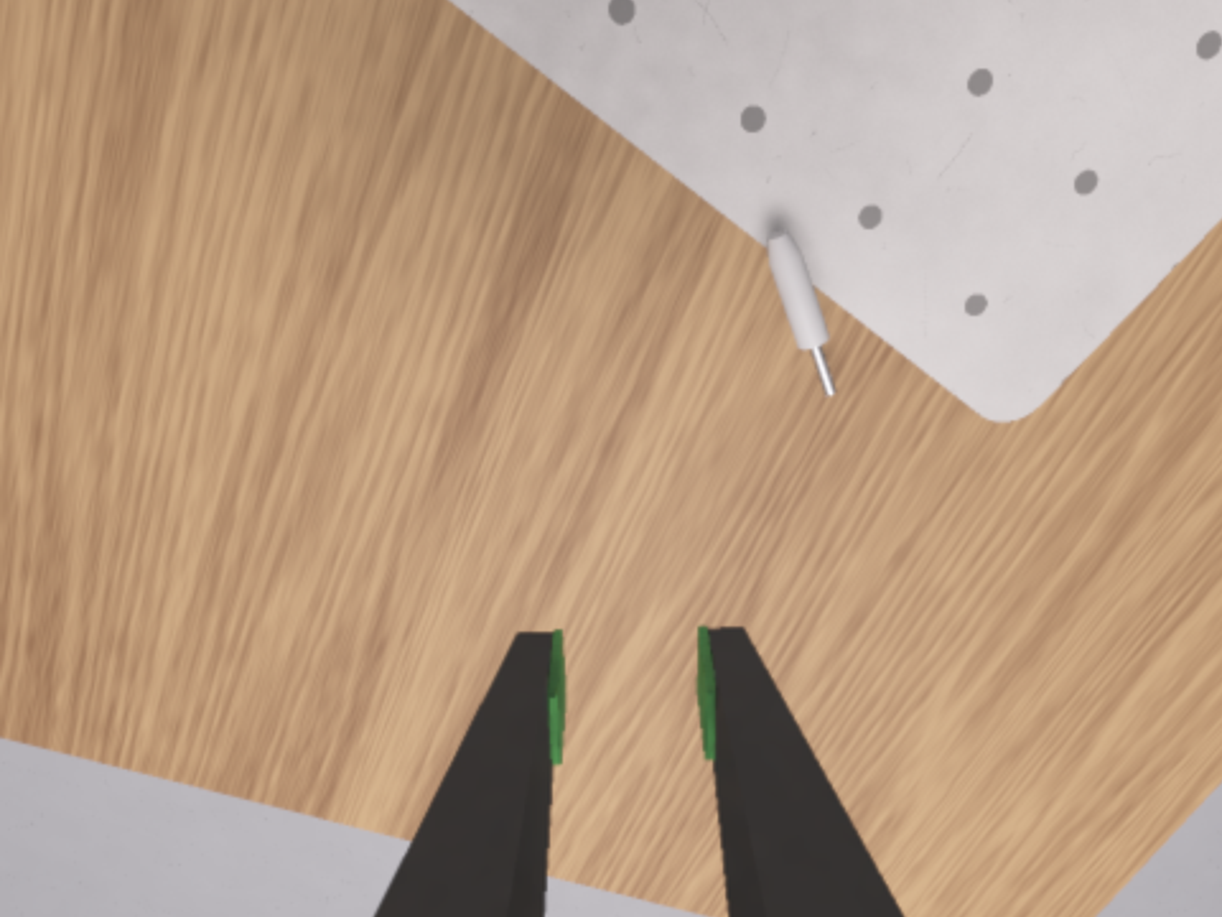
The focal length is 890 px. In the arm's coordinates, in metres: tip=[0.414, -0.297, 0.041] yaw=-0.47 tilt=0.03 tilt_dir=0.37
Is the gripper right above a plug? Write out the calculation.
Plug: pixel (800, 301)
Going straight down, the gripper lands at: (618, 434)
Gap right in the image ≈ 0.053 m
Gap up in the image ≈ 0.044 m
Image right, in the arm's axes = (cos(yaw), sin(yaw)) = (cos(-0.47), sin(-0.47)) = (0.892, -0.453)
Image up, in the arm's axes = (-sin(yaw), cos(yaw)) = (0.453, 0.892)
Move = gap right · image right + gap up · image up = 0.053 · (0.892, -0.453) + 0.044 · (0.453, 0.892) = (0.067, 0.015) m
Target = tip + move = (0.414, -0.297) + (0.067, 0.015) = (0.481, -0.282) m
Distance to move = √(0.067² + 0.015²) = 0.069 m
Lined up (within 0.02 m)? 0.069 ≥ 0.02, so no
